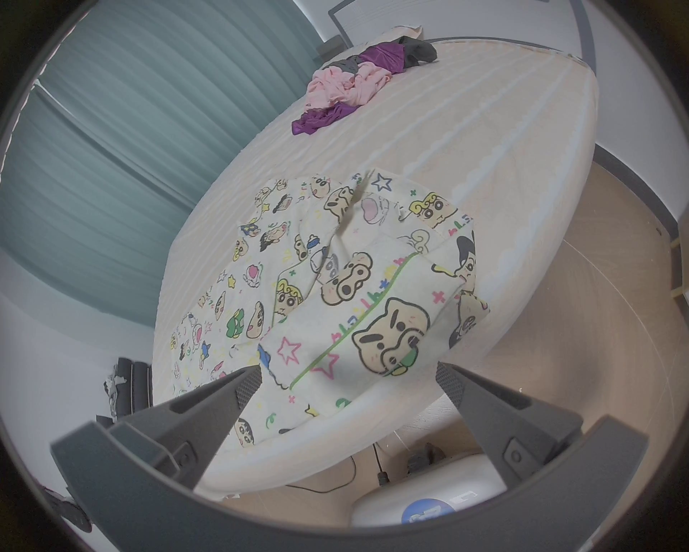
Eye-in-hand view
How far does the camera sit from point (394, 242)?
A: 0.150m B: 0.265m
A
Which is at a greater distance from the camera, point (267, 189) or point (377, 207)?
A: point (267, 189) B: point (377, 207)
A
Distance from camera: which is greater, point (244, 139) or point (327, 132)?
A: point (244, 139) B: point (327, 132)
A
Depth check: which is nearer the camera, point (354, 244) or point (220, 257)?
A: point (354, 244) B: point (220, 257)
A
